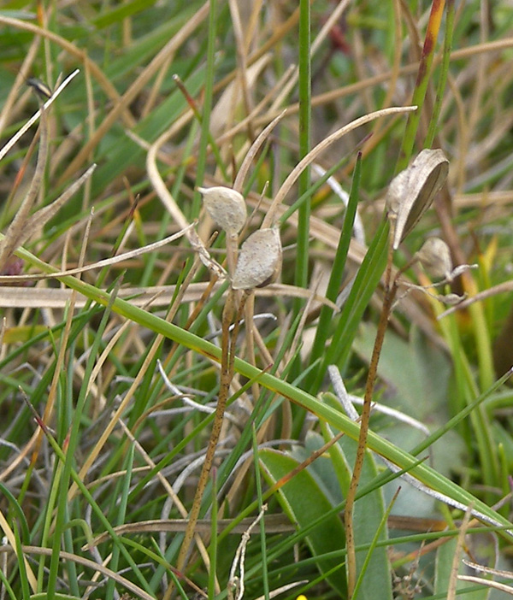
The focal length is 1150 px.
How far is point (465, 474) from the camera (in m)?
0.220
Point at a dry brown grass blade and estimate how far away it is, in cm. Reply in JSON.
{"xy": [202, 526], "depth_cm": 17.9}
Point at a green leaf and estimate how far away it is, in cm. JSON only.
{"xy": [307, 512], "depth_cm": 18.6}
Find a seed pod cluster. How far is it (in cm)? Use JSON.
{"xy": [256, 244], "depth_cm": 13.8}
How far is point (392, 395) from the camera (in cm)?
23.0
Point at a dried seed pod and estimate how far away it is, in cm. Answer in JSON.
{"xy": [415, 191], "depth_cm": 13.6}
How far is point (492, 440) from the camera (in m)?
0.216
